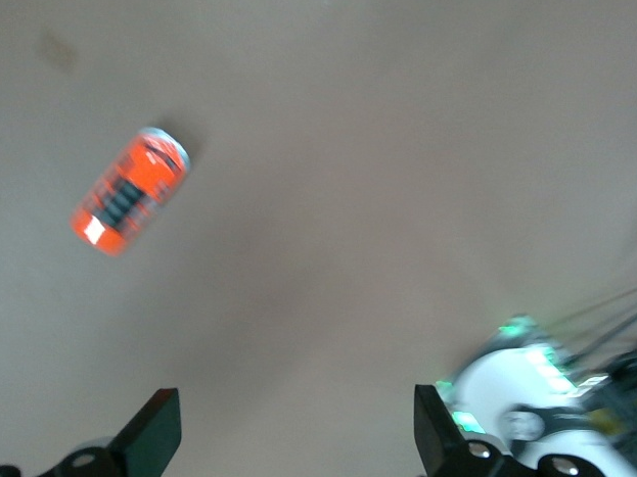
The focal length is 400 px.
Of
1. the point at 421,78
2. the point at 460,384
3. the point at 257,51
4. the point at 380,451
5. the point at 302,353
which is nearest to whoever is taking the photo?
the point at 257,51

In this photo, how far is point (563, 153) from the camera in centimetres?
49.0

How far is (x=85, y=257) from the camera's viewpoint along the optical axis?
1.423ft

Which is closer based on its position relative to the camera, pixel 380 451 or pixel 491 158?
pixel 491 158

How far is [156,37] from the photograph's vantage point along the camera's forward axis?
0.36 metres

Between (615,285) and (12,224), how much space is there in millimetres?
805

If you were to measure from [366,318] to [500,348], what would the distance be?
0.793ft

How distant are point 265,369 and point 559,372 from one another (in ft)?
1.53

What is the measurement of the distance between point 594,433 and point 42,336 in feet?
2.31

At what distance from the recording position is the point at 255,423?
0.58m

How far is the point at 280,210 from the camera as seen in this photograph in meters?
0.45

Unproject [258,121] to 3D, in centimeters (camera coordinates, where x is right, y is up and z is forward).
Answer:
(-6.2, 12.1, 40.9)

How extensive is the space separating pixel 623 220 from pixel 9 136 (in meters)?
0.75

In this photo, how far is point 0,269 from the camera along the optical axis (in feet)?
1.38

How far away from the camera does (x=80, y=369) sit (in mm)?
487

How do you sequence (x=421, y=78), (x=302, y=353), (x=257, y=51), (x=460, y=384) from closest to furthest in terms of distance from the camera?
(x=257, y=51) < (x=421, y=78) < (x=302, y=353) < (x=460, y=384)

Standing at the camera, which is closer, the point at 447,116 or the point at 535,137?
the point at 447,116

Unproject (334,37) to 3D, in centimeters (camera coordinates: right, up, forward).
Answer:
(1.6, 19.8, 39.0)

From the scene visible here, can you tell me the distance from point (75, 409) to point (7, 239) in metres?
0.24

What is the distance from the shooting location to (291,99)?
0.41 metres

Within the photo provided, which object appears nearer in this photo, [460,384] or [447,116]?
[447,116]

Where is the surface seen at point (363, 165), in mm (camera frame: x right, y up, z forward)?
(51, 82, 448)

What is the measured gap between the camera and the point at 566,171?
1.644ft
